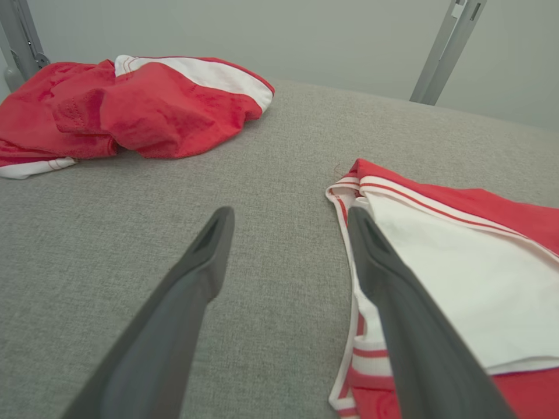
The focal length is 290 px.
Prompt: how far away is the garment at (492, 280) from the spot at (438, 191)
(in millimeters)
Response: approximately 79 mm

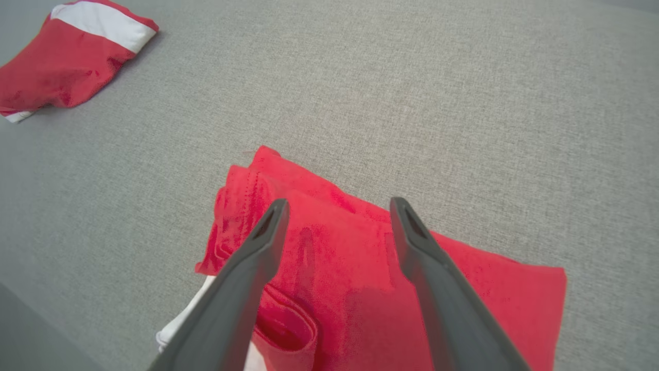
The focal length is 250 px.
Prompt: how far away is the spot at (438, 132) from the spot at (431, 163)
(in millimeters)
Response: approximately 27 mm

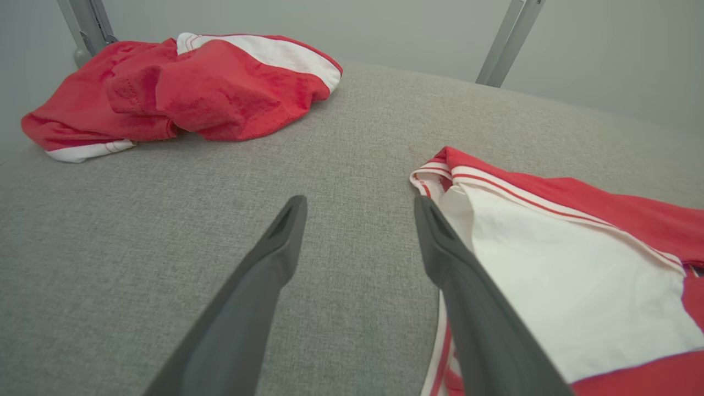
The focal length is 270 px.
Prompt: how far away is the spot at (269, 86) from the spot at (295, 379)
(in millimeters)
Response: approximately 229 mm

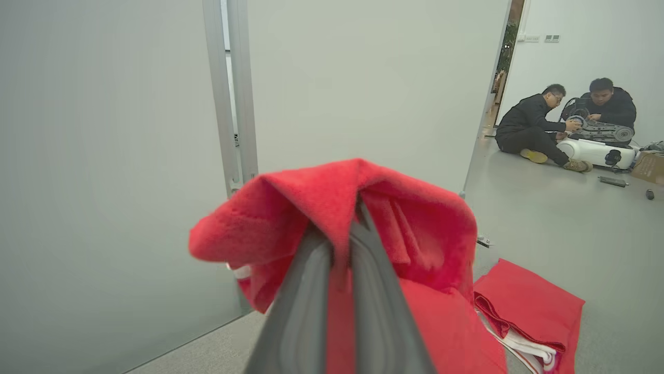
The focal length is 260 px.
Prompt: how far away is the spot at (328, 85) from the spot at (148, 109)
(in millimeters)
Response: approximately 387 mm

